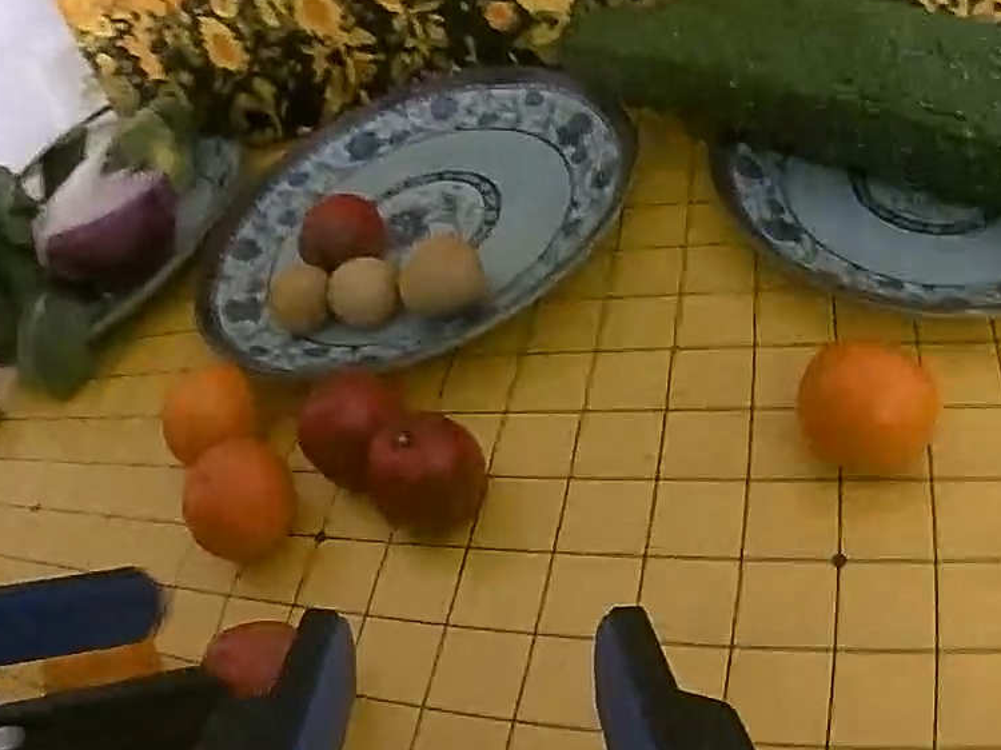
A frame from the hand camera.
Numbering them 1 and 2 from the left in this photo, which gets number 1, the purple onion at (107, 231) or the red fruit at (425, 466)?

The purple onion.

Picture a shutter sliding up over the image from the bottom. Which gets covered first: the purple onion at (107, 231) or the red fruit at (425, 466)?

The red fruit.

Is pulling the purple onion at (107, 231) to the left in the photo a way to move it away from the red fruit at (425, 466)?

Yes.

